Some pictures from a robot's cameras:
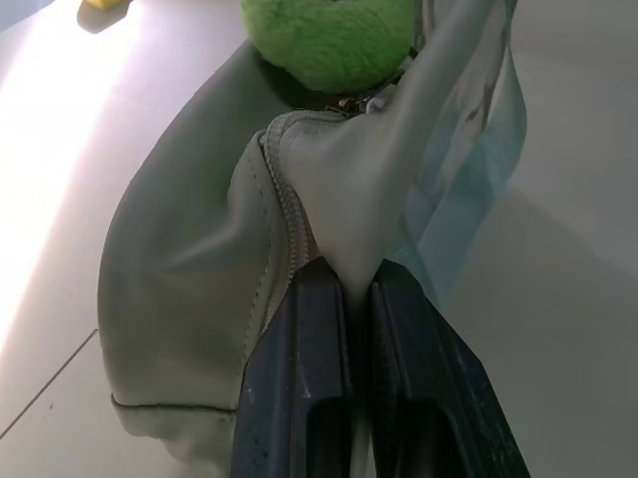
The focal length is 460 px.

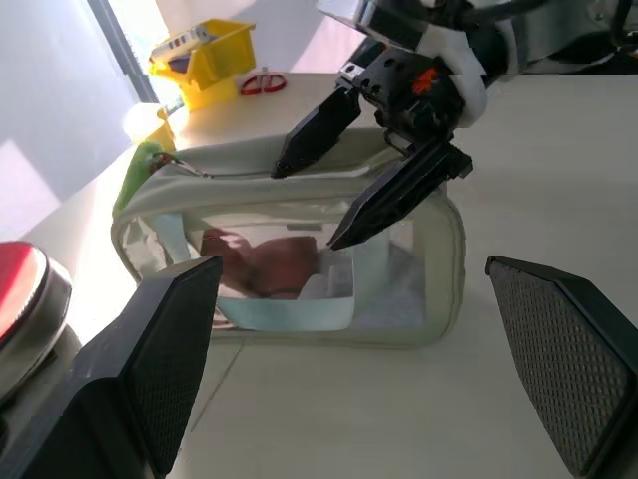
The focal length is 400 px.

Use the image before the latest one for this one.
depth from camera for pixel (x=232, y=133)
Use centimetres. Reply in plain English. Pixel (x=232, y=133) lies at roughly 11.9 cm from the camera.
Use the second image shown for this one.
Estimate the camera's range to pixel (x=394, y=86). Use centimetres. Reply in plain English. The image puts pixel (x=394, y=86) at a depth of 21.4 cm.
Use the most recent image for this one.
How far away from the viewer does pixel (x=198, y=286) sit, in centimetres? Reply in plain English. The range from the camera to pixel (x=198, y=286) is 8.2 cm.
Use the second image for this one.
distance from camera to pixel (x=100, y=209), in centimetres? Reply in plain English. Measured from the camera, pixel (x=100, y=209) is 55.1 cm away.
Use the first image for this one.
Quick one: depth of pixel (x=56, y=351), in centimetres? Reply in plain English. From the look of it, pixel (x=56, y=351) is 23.9 cm from the camera.
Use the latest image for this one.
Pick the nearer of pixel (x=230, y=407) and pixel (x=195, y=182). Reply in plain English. Comparing pixel (x=230, y=407) with pixel (x=195, y=182), the nearer to the camera is pixel (x=195, y=182).
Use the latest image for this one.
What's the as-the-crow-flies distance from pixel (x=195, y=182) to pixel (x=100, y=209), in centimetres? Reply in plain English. Measured point to point, pixel (x=195, y=182) and pixel (x=100, y=209) are 36.1 cm apart.
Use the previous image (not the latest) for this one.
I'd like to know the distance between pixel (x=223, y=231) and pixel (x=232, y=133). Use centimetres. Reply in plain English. The segment joining pixel (x=223, y=231) and pixel (x=232, y=133) has a length of 2.9 cm.
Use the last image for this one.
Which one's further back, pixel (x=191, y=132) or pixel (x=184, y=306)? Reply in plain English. Between pixel (x=191, y=132) and pixel (x=184, y=306), the more distant from the lens is pixel (x=191, y=132).
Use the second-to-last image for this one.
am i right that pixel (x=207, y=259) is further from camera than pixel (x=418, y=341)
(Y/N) Y.
